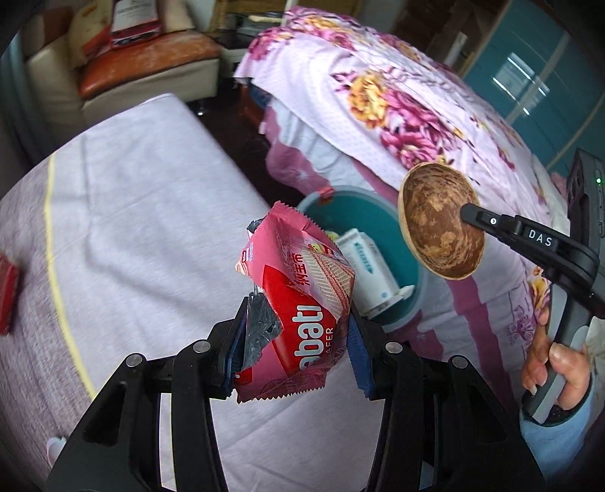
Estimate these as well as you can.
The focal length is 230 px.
pixel (342, 324) z distance from camera - 0.10 m
true distance pixel (169, 150) to pixel (342, 324) - 0.29 m
nearer of pixel (169, 150) and pixel (192, 91) - pixel (169, 150)
farther item, pixel (419, 330) vs pixel (263, 295) - pixel (419, 330)
dist pixel (267, 124) to pixel (263, 295) - 0.69 m
pixel (369, 193) distance from viewpoint - 0.38 m
measured depth of pixel (267, 124) - 0.65 m
